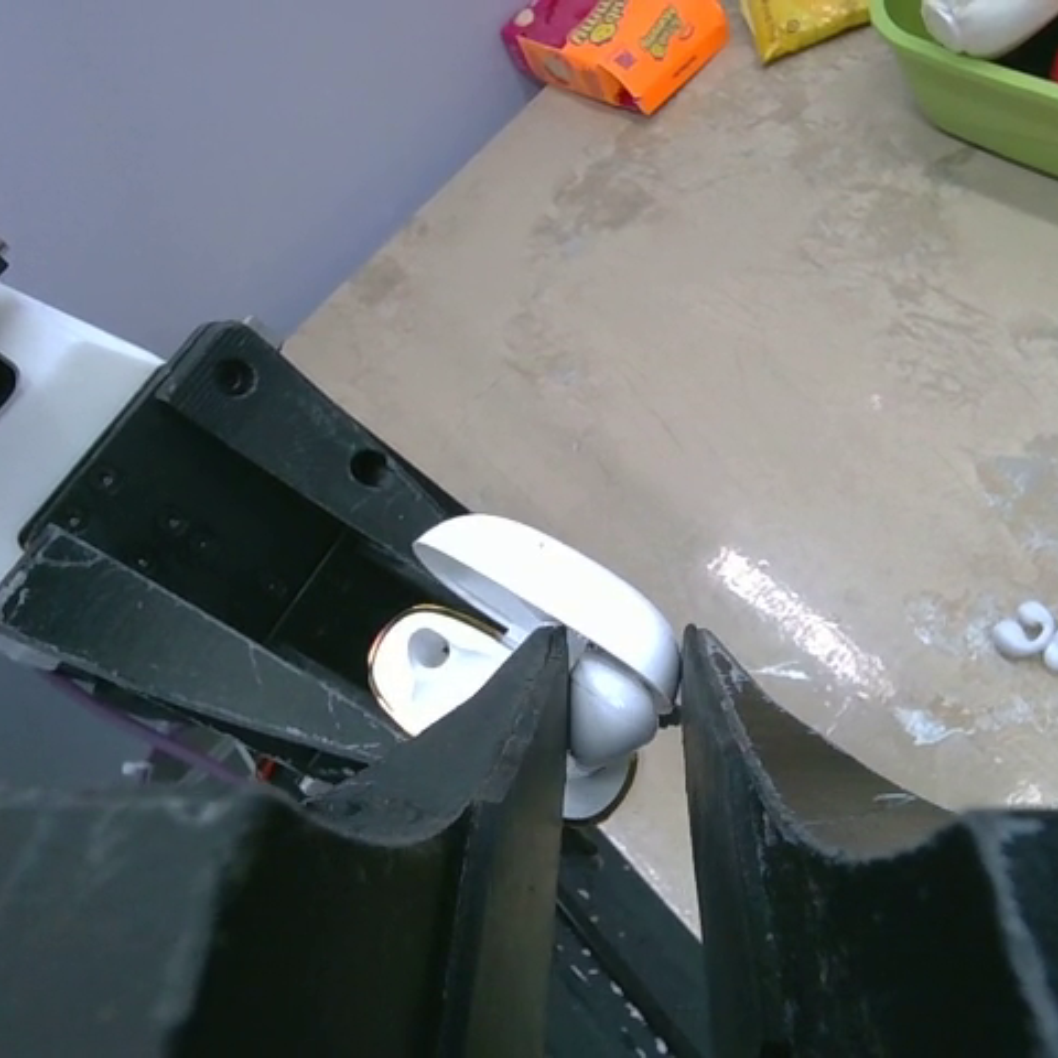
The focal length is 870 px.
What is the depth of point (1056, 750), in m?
0.373
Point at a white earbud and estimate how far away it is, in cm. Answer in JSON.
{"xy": [1023, 638], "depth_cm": 38.7}
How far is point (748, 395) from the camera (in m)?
0.509
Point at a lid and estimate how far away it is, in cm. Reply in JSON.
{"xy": [505, 567], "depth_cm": 14.7}
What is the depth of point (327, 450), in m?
0.179
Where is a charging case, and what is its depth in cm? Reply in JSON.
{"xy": [430, 660], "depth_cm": 16.2}
